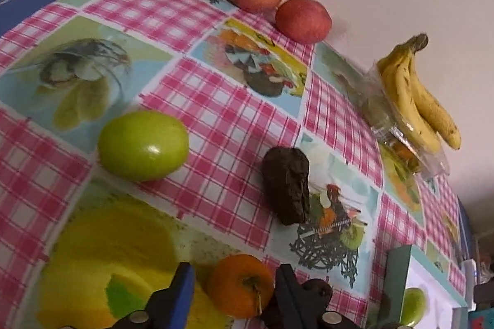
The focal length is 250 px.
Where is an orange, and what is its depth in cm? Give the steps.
Pixel: (241, 285)
Edge pixels: (211, 271), (269, 300)
Apparent span = √((269 - 211)² + (300 - 271)²) = 65 px
Real span ≈ 3.3 cm
Distance = focal length × real span / apparent span = 250 × 3.3 / 65 = 12.7 cm
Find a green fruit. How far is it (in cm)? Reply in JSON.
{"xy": [143, 145], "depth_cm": 11.6}
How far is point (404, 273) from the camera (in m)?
0.189
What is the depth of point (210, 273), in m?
0.144
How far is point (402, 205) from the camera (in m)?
0.261
